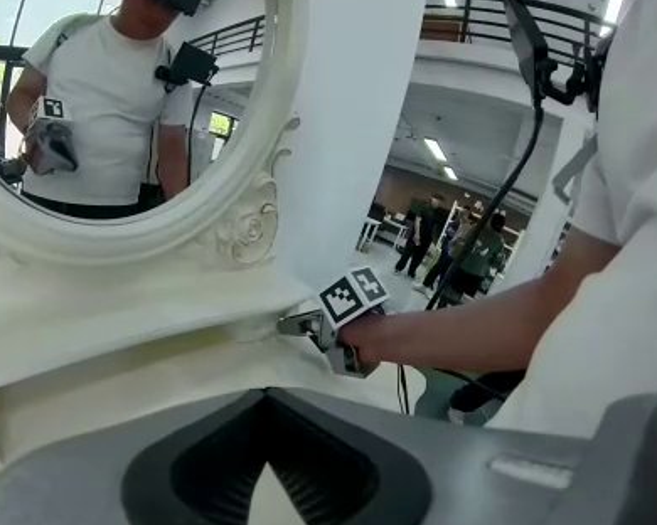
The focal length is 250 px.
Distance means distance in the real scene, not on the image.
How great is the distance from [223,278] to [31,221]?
34.1cm

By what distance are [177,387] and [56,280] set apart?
0.769ft

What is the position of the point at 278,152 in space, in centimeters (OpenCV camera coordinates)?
(-8.5, -20.8, 45.1)

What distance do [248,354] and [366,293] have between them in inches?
9.53

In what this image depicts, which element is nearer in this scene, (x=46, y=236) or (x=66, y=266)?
(x=46, y=236)

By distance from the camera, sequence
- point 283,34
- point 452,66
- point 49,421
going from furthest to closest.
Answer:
point 452,66 > point 283,34 > point 49,421

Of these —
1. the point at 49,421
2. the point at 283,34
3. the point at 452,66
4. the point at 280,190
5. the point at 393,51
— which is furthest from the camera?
the point at 452,66

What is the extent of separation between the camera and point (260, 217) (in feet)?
1.593

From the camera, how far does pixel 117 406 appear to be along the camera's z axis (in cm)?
22.3

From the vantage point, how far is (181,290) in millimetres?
372

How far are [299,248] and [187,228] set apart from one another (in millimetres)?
369

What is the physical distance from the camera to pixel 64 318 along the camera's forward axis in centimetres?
19.9

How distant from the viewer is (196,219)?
14.06 inches

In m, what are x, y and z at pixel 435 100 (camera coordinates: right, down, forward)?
(1.503, -2.099, 3.103)

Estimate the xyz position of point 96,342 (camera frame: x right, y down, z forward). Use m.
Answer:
(-0.256, 0.094, 0.202)

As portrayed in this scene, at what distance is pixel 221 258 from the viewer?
0.454m

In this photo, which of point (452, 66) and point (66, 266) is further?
point (452, 66)

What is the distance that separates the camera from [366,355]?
14.67 inches

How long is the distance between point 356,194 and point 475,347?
667 mm

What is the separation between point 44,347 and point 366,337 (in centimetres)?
40.9

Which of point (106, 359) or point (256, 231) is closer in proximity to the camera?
point (106, 359)

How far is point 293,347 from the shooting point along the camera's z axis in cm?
50.8

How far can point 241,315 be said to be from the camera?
0.382m
